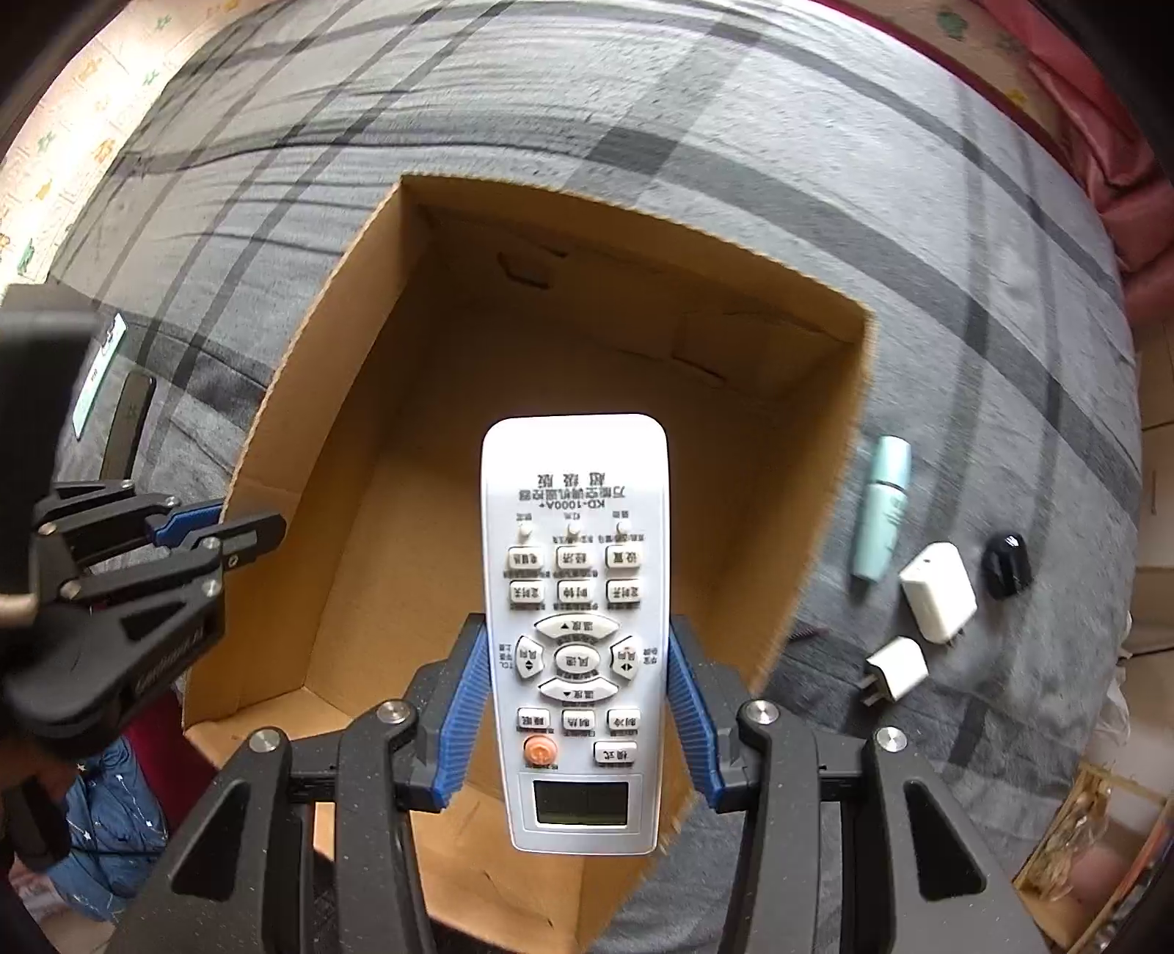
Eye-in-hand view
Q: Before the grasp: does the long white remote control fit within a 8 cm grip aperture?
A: yes
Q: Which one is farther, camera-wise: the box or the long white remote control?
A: the box
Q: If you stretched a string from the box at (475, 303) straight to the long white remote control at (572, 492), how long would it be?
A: 20.2 cm
